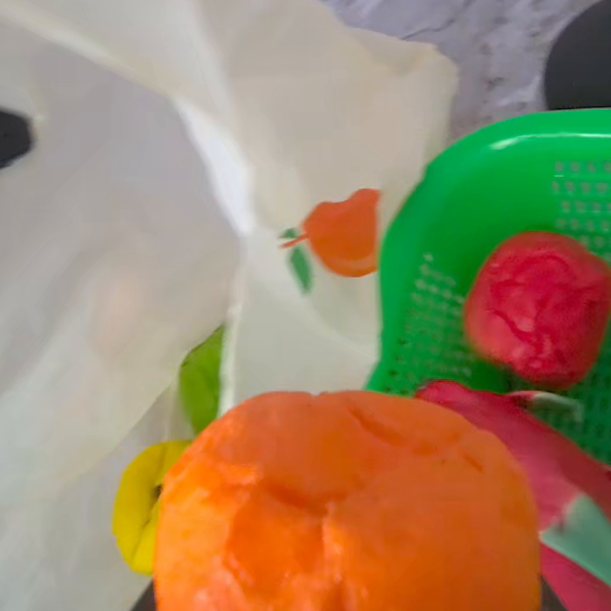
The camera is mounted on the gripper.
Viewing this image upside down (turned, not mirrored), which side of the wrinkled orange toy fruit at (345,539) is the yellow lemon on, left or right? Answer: right
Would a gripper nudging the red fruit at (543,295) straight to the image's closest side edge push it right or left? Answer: right
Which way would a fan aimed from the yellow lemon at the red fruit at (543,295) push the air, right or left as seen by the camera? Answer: right
